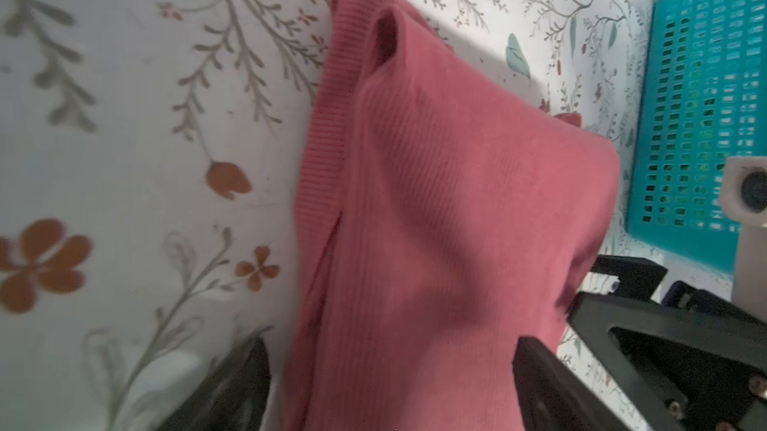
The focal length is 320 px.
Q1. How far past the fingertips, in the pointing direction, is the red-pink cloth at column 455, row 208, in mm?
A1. 27 mm more.

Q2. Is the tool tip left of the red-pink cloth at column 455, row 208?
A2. Yes

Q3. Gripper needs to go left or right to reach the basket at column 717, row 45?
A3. My answer: right.

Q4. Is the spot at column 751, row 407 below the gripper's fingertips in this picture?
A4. Yes.

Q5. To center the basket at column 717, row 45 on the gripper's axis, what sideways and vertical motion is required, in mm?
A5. The gripper should go 319 mm right and 52 mm up.

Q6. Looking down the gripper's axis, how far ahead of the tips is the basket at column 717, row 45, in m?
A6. I'd say 0.268 m.

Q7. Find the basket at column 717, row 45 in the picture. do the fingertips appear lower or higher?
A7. The fingertips are lower in the picture.

